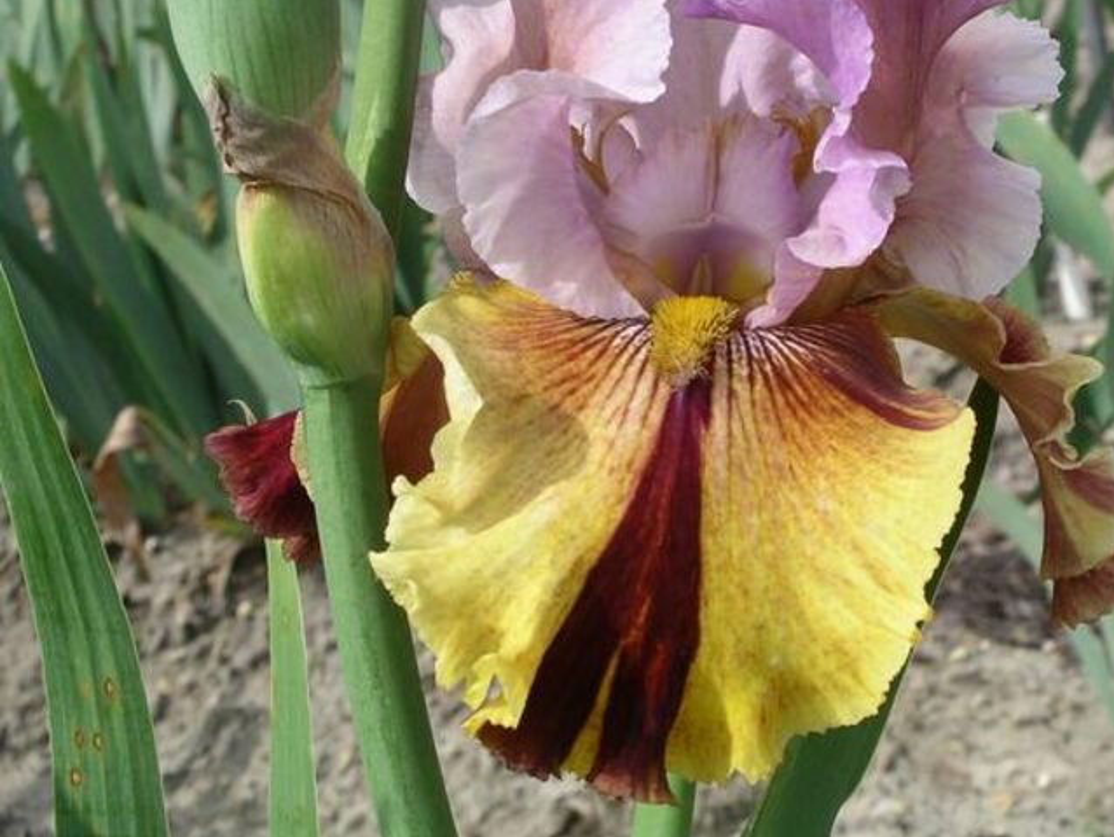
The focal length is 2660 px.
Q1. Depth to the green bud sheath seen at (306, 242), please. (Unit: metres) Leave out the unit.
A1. 0.37

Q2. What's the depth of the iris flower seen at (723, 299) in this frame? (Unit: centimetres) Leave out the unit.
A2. 42

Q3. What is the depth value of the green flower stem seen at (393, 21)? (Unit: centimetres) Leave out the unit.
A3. 38

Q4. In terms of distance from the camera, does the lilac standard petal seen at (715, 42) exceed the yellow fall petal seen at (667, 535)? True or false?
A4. true

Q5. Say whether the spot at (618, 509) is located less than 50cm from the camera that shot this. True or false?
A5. true

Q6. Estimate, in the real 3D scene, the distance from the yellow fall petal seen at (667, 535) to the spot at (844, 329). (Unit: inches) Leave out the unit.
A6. 2

